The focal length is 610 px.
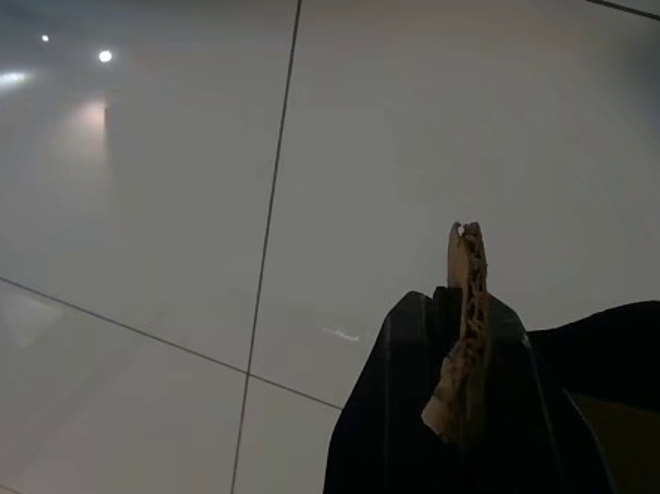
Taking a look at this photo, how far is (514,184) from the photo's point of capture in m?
0.583

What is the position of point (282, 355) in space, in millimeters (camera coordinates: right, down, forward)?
(-61, 144, 824)

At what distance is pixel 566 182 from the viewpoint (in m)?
0.564

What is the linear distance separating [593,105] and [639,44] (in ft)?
0.208

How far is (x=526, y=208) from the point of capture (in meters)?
0.588

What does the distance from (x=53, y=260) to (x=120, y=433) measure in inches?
11.92

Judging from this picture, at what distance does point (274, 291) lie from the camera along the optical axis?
775 mm

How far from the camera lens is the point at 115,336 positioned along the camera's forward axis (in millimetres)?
908

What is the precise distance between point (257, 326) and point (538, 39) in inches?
19.59

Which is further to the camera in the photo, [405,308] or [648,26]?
[648,26]

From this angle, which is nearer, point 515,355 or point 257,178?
point 515,355

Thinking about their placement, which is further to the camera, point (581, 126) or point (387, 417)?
point (581, 126)

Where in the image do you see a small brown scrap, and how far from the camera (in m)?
[472, 314], 0.080 m

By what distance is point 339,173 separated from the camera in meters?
0.653

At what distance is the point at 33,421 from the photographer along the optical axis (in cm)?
105.4

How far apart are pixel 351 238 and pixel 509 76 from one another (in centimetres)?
25.1

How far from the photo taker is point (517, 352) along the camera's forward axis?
7.7cm

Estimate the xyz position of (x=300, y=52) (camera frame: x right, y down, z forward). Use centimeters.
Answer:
(-2.8, -19.4, 60.4)
